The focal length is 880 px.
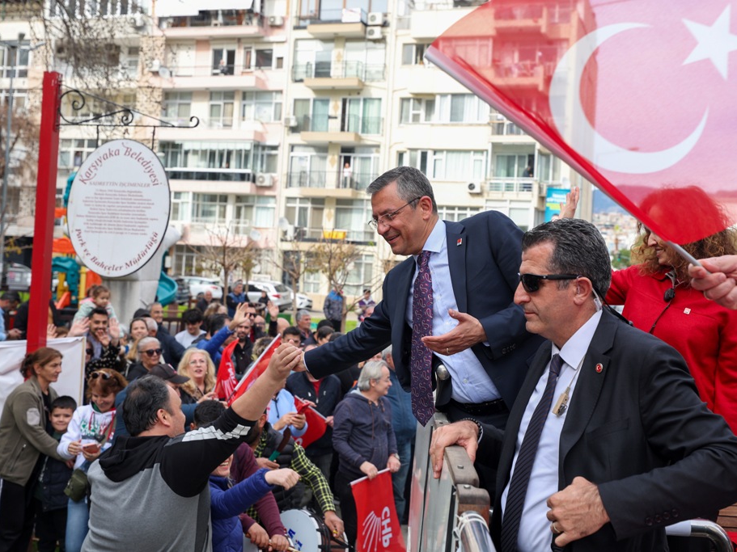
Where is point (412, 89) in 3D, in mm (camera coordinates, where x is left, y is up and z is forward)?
(-2408, 10118, 47934)

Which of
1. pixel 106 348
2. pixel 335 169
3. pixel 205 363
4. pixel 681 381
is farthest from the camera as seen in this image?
pixel 335 169

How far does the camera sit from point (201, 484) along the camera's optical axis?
4.23 m

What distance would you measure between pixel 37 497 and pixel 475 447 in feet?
17.0

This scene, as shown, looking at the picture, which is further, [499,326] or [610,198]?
[499,326]

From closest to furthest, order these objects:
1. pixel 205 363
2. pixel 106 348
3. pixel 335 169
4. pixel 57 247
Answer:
pixel 205 363, pixel 106 348, pixel 57 247, pixel 335 169

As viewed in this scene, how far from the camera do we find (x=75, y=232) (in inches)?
390

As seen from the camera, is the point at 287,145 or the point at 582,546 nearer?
the point at 582,546

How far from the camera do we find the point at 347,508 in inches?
333

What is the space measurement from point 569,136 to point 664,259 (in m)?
1.28

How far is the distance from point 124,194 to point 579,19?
25.6 feet

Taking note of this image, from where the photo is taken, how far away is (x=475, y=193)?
1836 inches

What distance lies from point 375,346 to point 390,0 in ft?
154

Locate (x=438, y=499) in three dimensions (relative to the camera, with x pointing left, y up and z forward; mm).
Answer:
(-254, -817, 3239)

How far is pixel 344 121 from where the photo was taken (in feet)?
165

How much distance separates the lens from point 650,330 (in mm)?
4018

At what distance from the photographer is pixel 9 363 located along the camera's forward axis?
8.23 metres

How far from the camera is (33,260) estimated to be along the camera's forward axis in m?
8.79

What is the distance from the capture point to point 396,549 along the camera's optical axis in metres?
7.98

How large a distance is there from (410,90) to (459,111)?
2.92 metres

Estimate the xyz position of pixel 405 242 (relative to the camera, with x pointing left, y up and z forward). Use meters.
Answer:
(-0.18, 0.16, 4.28)

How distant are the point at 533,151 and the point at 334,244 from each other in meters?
12.3

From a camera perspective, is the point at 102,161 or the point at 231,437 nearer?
the point at 231,437
